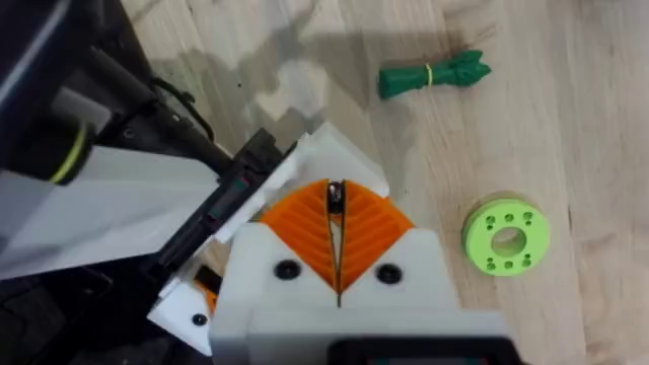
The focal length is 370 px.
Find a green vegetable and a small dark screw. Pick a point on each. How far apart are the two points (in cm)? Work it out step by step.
Green vegetable: at (436, 75), depth ~ 34.4 cm
Small dark screw: at (333, 198), depth ~ 16.8 cm
Offset in the image plane ~ 14.3 cm
Depth offset = 34.4 - 16.8 = 17.6 cm
Straight-line distance = sqrt(offset in the image plane**2 + depth offset**2) = sqrt(14.3**2 + 17.6**2) = 22.7 cm
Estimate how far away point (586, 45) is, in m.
0.355
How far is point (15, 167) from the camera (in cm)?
10.0
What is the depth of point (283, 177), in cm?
19.5
